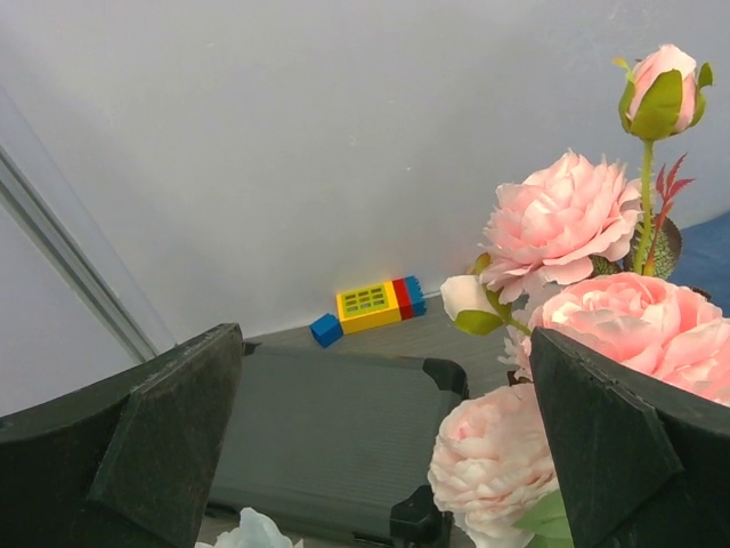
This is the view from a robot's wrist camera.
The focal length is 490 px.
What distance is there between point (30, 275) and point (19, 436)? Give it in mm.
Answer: 686
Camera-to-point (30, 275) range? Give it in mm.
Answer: 641
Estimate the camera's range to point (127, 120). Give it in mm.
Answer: 614
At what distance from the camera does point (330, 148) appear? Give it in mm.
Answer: 668
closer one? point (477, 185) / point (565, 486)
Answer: point (565, 486)
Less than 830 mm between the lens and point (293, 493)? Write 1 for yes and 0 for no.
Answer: 1
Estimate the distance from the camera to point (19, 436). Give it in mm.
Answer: 67
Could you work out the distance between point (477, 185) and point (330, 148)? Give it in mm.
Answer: 227
